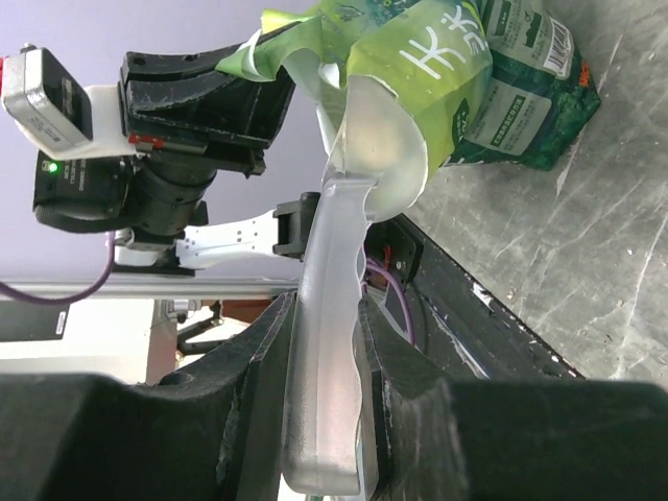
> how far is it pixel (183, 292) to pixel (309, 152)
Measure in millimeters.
about 372 millimeters
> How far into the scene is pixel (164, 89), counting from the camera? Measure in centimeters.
about 26 centimeters
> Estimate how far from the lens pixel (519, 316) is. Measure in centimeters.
about 34 centimeters
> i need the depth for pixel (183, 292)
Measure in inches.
about 32 inches
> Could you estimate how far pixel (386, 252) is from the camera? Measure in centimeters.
about 56 centimeters
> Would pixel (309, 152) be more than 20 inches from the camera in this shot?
yep
